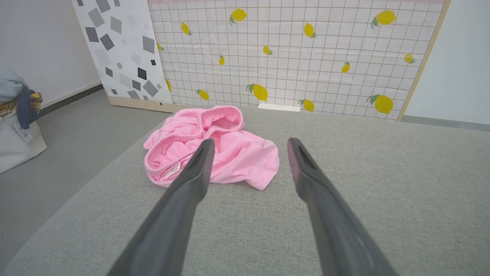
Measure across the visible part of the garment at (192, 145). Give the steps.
Real size ~ 25.3 cm
Opposite edges: (143, 144), (278, 149)
Size in the image = sqrt((278 - 143)**2 + (149 - 144)**2) = 135 px
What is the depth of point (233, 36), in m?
0.874
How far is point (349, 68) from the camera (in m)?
0.812
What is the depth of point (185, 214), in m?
0.069
